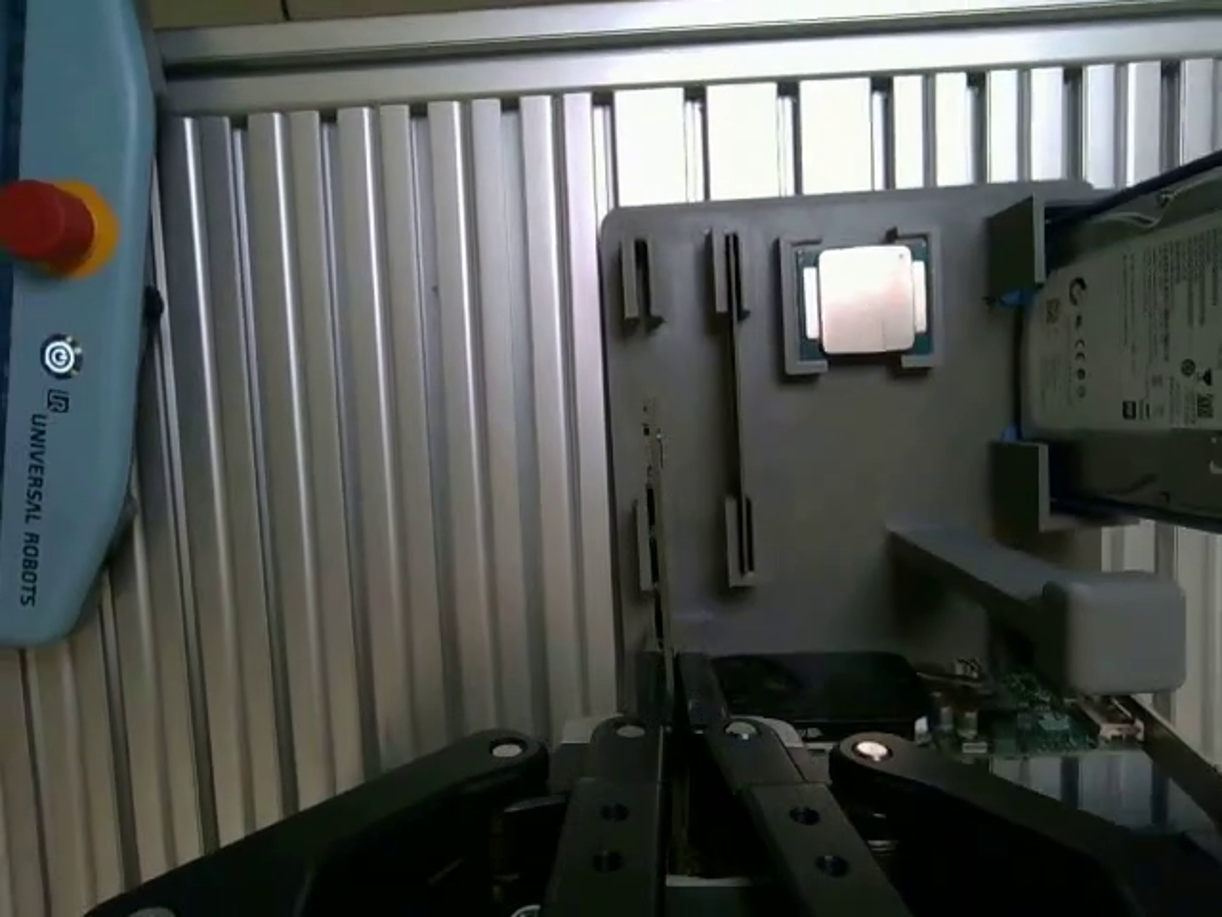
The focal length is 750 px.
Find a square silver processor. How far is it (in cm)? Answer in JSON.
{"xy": [863, 300], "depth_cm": 30.3}
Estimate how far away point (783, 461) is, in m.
0.322
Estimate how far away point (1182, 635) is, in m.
0.184
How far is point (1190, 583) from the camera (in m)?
0.331
